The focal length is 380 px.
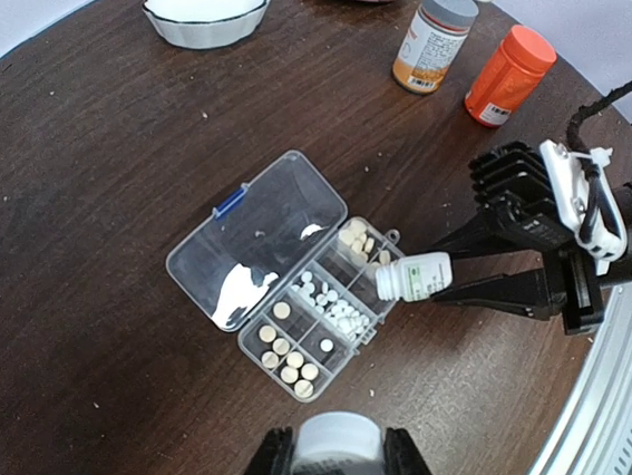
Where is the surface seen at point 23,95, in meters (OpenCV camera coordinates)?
(-0.314, -0.155, 0.301)

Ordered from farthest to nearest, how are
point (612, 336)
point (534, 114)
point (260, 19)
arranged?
1. point (534, 114)
2. point (260, 19)
3. point (612, 336)

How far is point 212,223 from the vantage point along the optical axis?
0.873ft

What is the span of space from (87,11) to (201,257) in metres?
0.381

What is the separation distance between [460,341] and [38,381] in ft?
1.059

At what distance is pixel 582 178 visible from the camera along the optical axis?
127mm

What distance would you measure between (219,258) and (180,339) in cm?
6.5

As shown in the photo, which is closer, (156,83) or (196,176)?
(196,176)

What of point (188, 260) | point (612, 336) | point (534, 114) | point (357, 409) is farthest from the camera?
point (534, 114)

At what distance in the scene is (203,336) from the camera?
9.61 inches

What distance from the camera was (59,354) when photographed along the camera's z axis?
0.722ft

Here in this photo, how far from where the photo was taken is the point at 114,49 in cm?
33.7

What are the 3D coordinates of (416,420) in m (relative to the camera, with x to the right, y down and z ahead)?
(0.071, 0.131, 0.240)

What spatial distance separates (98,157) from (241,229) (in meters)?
0.148

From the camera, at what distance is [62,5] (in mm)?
360

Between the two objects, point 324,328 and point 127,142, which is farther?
point 127,142

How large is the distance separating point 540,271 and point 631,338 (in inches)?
10.43

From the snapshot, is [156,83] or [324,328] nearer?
[324,328]

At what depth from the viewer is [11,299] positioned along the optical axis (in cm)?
22.7

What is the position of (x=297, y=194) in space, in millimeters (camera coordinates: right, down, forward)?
(-14, -32, 283)

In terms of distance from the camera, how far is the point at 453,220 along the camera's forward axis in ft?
1.011

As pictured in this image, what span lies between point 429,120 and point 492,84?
0.075 meters

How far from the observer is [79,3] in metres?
0.372
